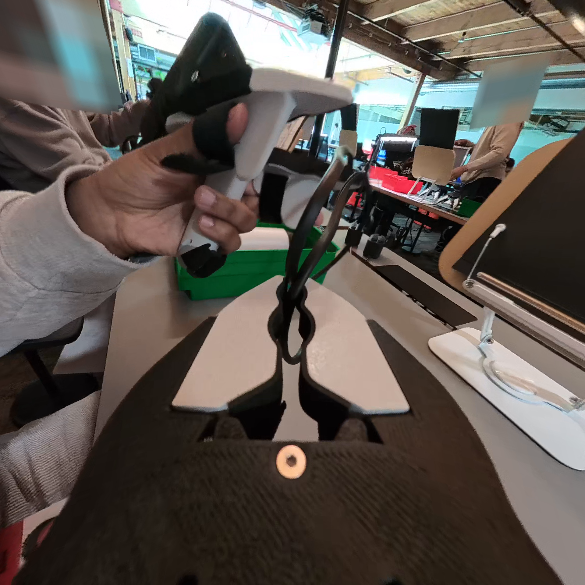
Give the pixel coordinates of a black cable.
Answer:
[311, 209]

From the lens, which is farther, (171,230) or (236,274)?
(236,274)

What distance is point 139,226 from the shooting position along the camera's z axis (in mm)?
185

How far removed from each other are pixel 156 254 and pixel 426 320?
0.505 m

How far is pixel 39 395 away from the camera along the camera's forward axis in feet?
2.824

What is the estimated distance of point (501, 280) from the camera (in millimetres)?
332

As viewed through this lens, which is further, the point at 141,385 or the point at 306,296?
the point at 306,296

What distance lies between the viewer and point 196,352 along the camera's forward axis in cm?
8.0

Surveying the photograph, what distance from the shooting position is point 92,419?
0.319 metres

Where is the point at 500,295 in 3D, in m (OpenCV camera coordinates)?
(0.272, 0.004, 0.321)

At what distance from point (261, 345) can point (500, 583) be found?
68 millimetres

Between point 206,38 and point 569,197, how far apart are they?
434mm

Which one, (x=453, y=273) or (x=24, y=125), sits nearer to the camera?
(x=453, y=273)

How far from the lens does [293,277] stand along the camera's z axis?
0.118 metres

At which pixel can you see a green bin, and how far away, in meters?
[253,269], 0.427 meters

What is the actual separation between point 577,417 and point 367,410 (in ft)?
1.678

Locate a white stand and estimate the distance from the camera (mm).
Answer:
(506, 395), 368 mm

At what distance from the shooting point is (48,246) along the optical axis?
0.171 metres

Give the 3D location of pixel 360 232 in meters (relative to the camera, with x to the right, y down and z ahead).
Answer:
(0.213, -0.188, 0.772)

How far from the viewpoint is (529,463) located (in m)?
0.292
